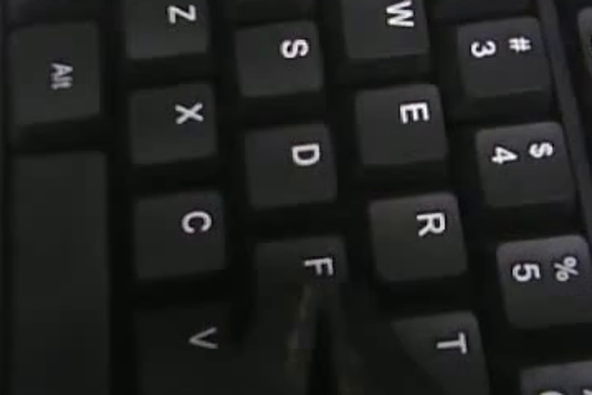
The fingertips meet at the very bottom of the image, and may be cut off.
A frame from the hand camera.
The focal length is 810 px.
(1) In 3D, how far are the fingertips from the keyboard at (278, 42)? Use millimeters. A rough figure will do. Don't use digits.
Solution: fifty-eight millimetres
